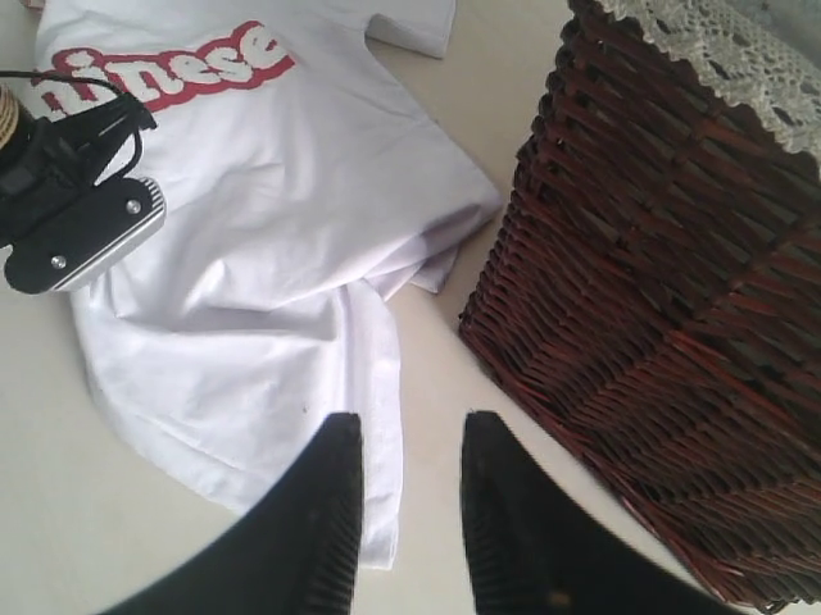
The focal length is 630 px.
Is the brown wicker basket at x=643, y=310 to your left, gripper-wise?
no
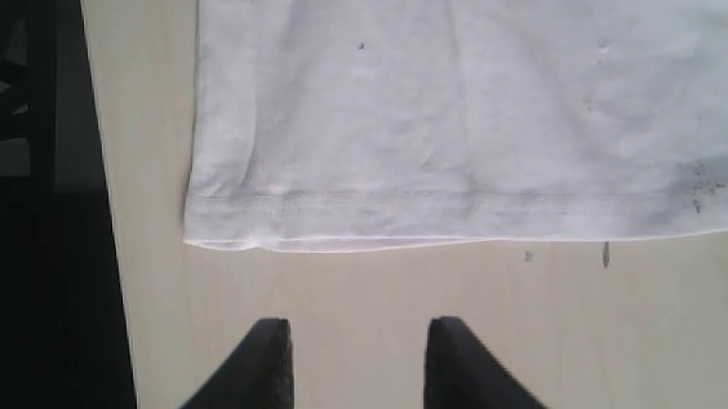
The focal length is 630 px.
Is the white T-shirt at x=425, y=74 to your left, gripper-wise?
no
